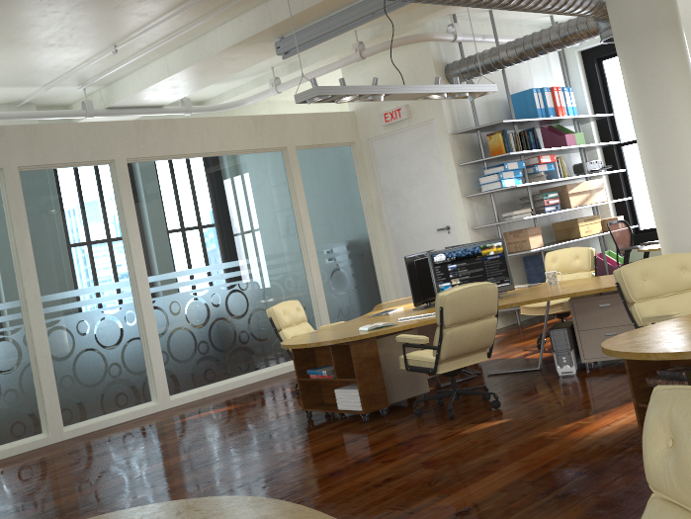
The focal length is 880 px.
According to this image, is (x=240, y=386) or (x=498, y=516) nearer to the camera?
(x=498, y=516)

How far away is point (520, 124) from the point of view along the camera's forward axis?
12991mm

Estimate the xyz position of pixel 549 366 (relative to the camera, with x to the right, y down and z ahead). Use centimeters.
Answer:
(192, 102, 898)

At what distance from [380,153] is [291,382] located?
416cm

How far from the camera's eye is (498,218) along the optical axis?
12716mm

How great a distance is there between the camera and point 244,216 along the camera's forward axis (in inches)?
460

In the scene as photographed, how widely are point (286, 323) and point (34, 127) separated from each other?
3.57 m

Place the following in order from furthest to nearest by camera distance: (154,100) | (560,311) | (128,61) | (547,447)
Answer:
(154,100) → (128,61) → (560,311) → (547,447)

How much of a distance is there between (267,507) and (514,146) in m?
10.6

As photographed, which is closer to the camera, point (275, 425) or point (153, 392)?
point (275, 425)

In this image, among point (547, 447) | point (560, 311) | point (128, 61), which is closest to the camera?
point (547, 447)

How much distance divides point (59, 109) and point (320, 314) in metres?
5.08

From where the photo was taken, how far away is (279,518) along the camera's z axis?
2.61 metres

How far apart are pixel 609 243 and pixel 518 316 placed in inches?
131

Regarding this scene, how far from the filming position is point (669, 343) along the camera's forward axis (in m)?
4.59

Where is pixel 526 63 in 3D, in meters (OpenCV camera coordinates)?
(2.79, -3.08, 14.31)

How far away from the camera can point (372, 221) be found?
1346 cm

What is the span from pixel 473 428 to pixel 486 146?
7.07 metres

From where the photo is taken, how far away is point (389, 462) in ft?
20.2

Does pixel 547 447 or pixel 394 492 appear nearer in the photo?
pixel 394 492

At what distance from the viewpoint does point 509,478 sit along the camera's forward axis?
17.6ft

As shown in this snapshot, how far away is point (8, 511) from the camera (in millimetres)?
6368

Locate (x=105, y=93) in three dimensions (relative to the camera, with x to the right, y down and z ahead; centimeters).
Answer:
(-348, -242, 1232)
